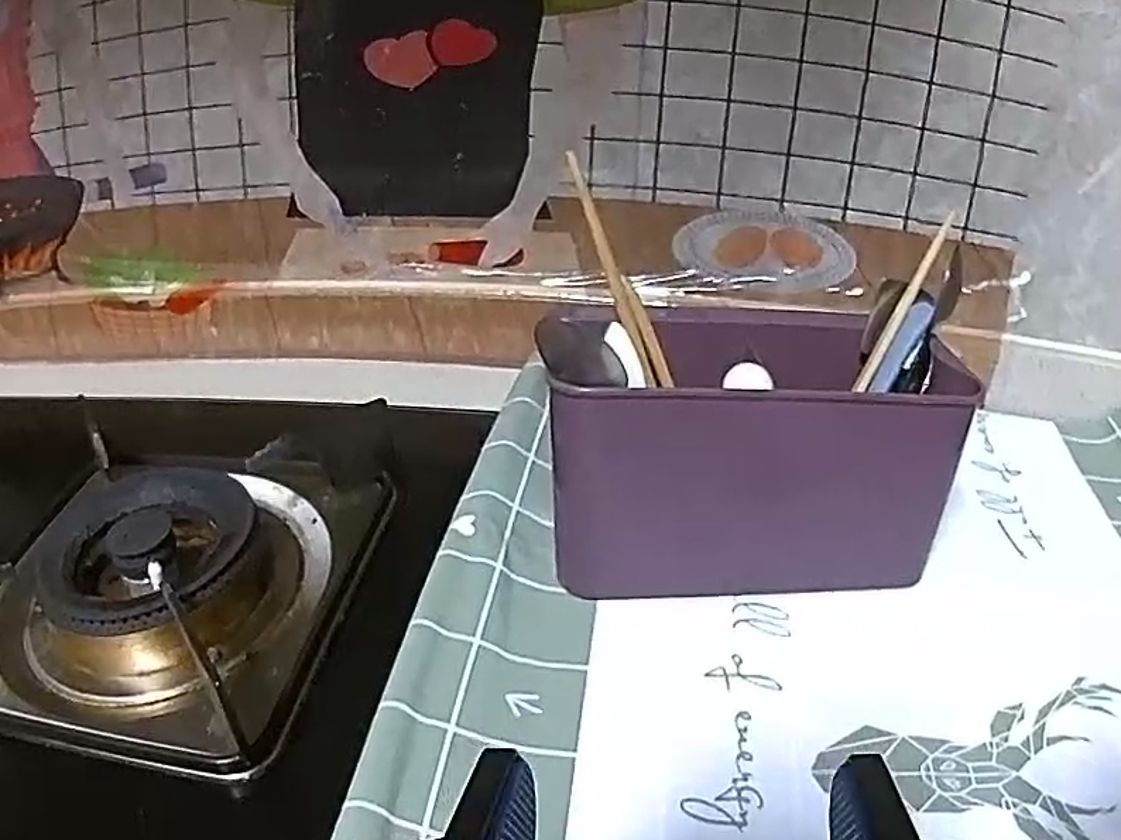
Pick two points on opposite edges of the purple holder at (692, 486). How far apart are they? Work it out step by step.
Actual size ≈ 18.1 cm
Opposite edges: (552, 453), (964, 445)
Size in pixels = sqrt((964 - 552)^2 + (453 - 445)^2) = 412 px
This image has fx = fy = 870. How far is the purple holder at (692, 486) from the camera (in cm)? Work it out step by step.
Distance from the camera = focal length * actual size / size in pixels = 870 * 18.1 / 412 = 38.2 cm
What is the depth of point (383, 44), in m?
0.455
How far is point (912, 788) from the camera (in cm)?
32.0
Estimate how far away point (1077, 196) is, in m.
0.497
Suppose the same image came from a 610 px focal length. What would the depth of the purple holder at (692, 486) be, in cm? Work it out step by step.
Distance from the camera = focal length * actual size / size in pixels = 610 * 18.1 / 412 = 26.8 cm
